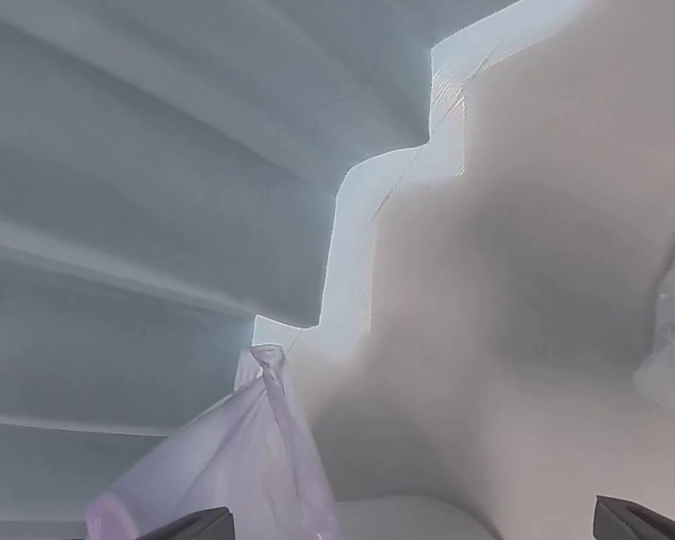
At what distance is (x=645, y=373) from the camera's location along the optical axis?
0.546 ft

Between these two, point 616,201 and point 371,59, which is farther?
point 371,59

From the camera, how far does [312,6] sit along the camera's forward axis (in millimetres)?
296

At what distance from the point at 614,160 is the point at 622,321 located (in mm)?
130

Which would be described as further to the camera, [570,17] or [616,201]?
[570,17]

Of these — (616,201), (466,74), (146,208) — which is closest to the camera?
(616,201)

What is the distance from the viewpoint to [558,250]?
27.4 cm

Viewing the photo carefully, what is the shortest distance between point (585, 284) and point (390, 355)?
19.8cm

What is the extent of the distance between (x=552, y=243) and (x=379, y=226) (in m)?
0.205

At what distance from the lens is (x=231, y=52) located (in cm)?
31.2

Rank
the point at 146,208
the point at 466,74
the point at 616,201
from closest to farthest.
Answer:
the point at 616,201 < the point at 146,208 < the point at 466,74

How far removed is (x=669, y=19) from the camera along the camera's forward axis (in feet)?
0.790

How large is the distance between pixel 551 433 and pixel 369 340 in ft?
0.696

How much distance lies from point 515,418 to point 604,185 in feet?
0.643

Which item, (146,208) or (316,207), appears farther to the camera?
(316,207)

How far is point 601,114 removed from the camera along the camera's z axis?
274 mm

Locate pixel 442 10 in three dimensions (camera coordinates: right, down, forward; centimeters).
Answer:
(9.9, -27.7, 36.9)

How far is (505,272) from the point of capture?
12.03 inches

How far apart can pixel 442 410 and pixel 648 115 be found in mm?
302

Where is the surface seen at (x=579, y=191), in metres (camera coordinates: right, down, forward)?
(0.189, -0.068, 0.273)

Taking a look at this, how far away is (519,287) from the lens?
0.291m

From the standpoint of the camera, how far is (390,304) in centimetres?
39.7

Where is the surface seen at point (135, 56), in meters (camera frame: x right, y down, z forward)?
(-0.173, -0.179, 0.301)
